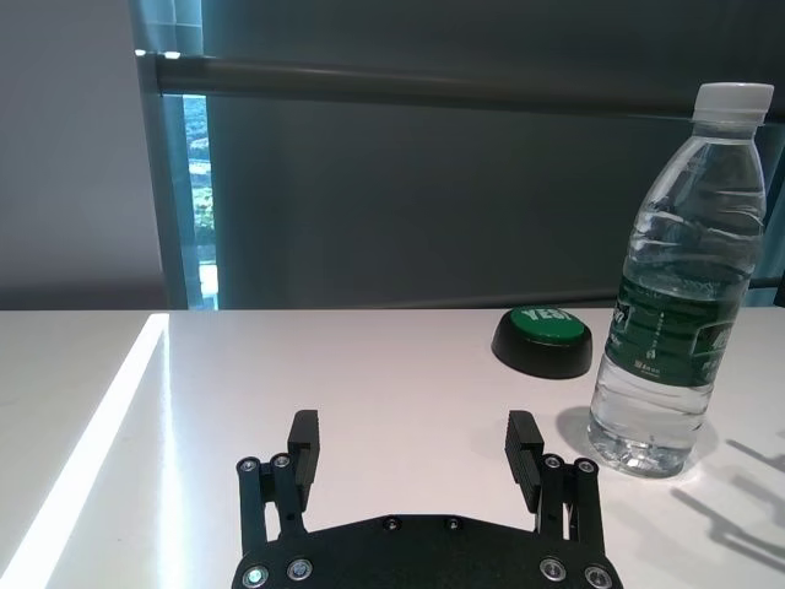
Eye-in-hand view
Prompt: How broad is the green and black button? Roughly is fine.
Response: 8 centimetres.

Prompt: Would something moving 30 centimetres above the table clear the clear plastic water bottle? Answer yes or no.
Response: Yes.

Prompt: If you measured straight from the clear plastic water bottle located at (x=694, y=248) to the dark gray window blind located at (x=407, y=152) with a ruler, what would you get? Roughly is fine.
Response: 74 centimetres.

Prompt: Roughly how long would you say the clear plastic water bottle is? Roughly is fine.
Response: 22 centimetres.

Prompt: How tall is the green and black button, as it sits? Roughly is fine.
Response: 4 centimetres.

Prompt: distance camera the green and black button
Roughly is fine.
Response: 40 centimetres.

